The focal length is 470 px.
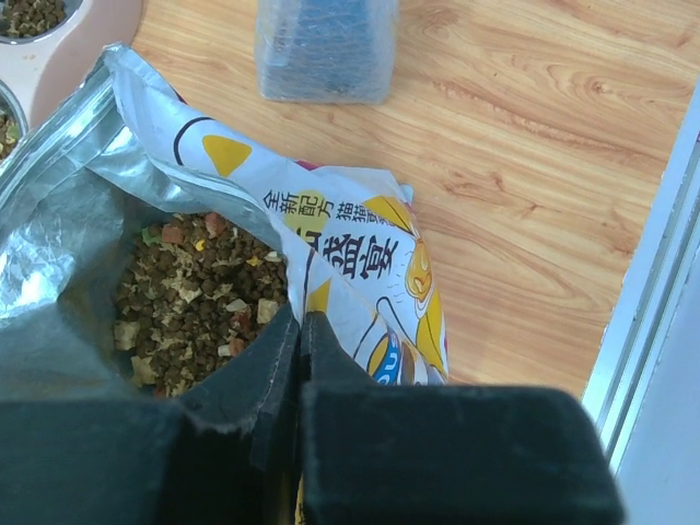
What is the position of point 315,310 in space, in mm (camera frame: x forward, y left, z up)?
(146, 11, -15)

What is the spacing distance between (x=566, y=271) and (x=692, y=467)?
0.654 ft

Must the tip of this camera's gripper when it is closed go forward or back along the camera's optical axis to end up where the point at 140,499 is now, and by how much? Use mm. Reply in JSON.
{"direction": "back", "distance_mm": 117}

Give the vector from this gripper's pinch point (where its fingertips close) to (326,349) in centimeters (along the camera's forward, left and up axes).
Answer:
(-4.4, -1.0, -0.2)

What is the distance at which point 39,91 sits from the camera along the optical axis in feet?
1.179

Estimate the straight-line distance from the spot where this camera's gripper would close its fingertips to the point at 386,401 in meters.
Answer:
0.117

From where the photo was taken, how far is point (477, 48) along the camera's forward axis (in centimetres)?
43.0

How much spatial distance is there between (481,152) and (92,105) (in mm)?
341

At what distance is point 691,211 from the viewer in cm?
48.5

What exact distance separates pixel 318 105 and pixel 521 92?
184mm

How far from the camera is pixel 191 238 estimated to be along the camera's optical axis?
0.288 m

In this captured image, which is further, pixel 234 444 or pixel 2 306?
pixel 2 306

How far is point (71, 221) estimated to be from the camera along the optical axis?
0.213 meters

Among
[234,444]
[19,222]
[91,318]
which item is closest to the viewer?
[234,444]

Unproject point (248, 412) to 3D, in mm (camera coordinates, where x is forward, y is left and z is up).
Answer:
(70, 15, -23)

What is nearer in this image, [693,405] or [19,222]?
[19,222]

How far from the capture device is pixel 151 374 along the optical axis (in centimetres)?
29.8

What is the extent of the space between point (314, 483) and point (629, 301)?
499 millimetres

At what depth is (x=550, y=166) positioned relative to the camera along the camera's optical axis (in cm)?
43.6

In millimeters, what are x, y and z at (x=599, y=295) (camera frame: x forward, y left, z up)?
(441, -228, -30)

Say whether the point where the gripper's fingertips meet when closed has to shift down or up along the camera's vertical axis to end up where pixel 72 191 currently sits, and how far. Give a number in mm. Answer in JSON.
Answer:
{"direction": "up", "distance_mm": 49}

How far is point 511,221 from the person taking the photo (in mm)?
435

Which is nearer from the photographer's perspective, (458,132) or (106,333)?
(106,333)

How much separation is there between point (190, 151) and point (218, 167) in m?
0.011

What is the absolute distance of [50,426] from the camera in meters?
0.032

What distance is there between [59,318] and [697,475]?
0.508 metres

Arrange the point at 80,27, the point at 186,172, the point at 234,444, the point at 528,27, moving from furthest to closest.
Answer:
the point at 528,27 → the point at 80,27 → the point at 186,172 → the point at 234,444
